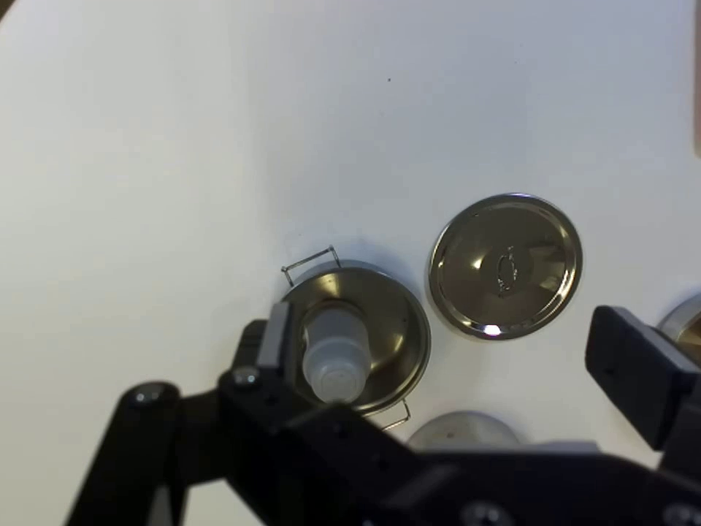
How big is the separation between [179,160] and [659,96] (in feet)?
0.947

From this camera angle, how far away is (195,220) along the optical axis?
330 mm

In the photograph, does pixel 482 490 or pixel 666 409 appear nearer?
pixel 482 490

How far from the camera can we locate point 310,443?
0.290 ft

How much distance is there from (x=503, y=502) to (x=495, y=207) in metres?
0.275

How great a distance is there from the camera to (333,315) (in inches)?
12.47

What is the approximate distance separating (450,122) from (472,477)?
269 millimetres

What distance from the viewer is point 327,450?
0.285 ft

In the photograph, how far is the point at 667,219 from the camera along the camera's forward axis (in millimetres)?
345

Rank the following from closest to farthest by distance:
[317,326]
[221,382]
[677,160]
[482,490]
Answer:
1. [482,490]
2. [221,382]
3. [317,326]
4. [677,160]

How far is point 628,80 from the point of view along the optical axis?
12.57 inches

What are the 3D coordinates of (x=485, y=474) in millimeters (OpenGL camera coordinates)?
(22, -35, -88)

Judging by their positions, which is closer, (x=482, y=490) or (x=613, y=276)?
(x=482, y=490)

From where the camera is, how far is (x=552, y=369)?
1.223ft

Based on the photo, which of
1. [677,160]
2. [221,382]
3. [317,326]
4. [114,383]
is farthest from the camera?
[114,383]

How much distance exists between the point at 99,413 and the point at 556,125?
35.3 centimetres

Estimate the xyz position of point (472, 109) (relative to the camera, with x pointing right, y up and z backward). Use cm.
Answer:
(7.2, 9.1, -31.9)

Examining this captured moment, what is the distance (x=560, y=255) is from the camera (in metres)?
0.344

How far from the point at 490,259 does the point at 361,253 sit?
83mm

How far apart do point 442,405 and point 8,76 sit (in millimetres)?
342

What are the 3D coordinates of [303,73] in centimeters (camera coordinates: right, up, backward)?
(-2.7, 11.0, -30.9)

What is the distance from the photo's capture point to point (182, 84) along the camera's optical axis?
1.014ft
